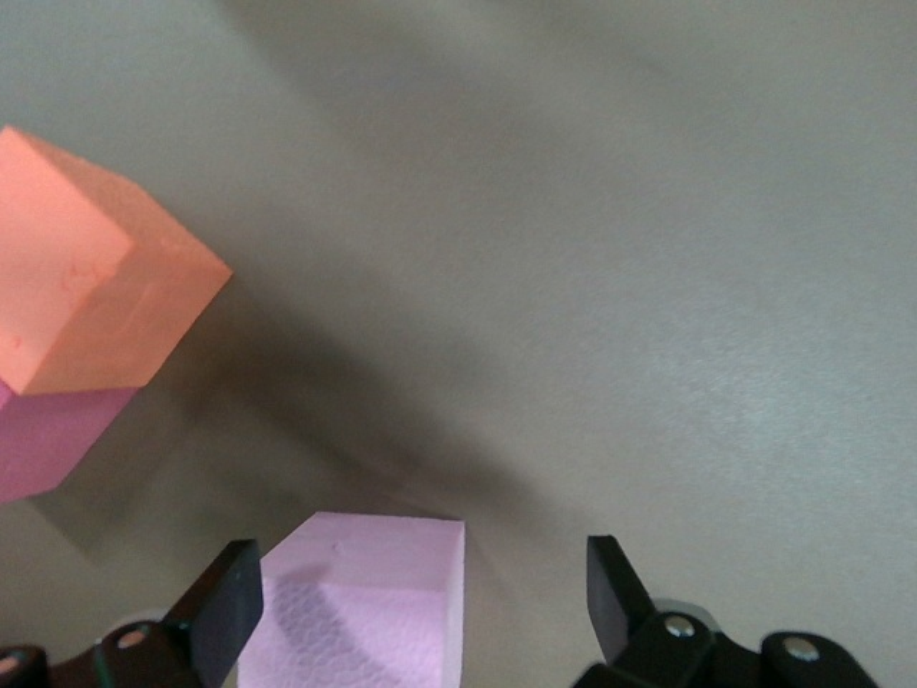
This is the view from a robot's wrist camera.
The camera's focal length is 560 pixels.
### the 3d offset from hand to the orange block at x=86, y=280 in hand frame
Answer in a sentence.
It needs 104 mm left, 79 mm up and 14 mm forward.

